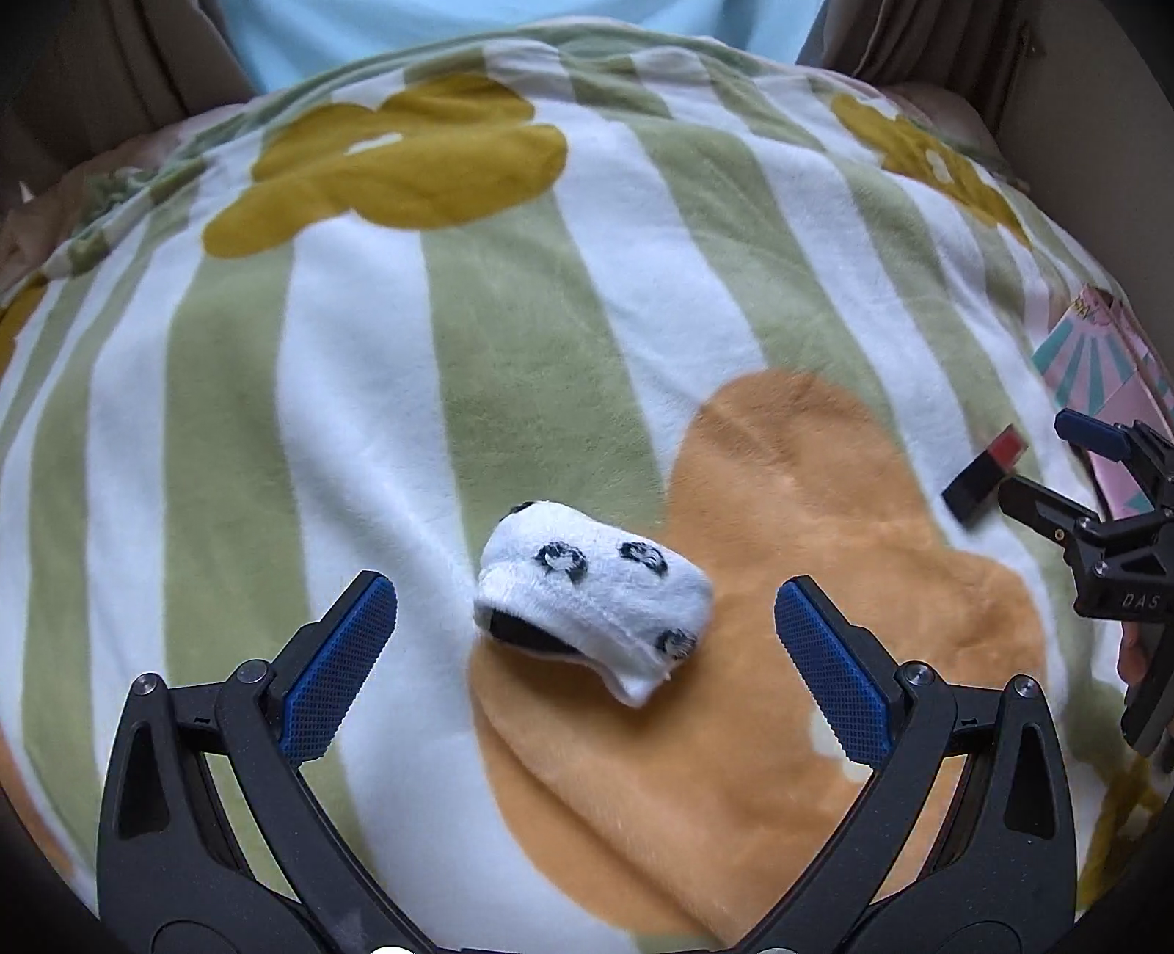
the rolled white sock aperture needed (centimeters): 4.2
the rolled white sock/the striped fleece blanket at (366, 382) farther from lens: striped fleece blanket
